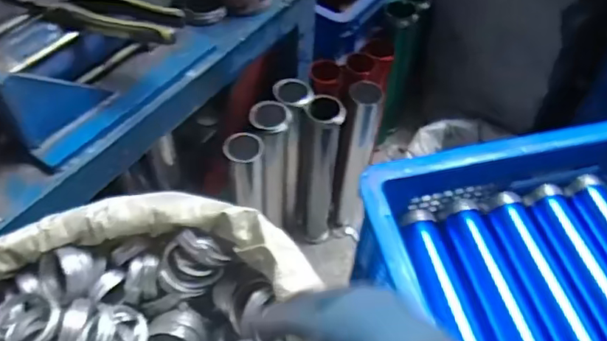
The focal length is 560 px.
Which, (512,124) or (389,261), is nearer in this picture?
(389,261)

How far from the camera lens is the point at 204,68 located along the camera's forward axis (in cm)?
68.1

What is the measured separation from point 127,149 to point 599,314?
55.0cm

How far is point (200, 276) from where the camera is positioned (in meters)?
0.557

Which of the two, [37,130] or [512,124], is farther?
[512,124]

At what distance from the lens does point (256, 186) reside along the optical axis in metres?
0.847

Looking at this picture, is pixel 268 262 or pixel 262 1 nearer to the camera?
pixel 268 262

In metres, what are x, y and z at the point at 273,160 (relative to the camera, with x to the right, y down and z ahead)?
(-0.047, -0.015, 0.889)

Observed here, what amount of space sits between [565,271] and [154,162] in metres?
0.605

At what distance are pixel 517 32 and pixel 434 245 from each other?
1.922 ft

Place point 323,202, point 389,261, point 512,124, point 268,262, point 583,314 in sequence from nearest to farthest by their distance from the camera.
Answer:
point 268,262 < point 389,261 < point 583,314 < point 323,202 < point 512,124

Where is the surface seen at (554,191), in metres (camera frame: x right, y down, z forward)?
(0.316, 0.026, 0.699)

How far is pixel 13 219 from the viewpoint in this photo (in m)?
0.540

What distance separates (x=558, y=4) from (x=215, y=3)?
2.027 feet

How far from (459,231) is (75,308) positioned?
424 mm

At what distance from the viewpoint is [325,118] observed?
2.753 feet

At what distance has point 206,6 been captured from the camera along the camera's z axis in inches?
28.67

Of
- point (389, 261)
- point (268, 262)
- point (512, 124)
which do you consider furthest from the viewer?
point (512, 124)

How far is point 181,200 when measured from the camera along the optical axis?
1.770ft

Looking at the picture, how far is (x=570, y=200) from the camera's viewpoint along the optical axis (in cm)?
69.8

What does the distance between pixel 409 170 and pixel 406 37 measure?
0.499 meters

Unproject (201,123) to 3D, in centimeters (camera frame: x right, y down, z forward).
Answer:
(-19.2, -8.9, 107.4)

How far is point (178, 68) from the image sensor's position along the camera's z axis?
66.9 cm
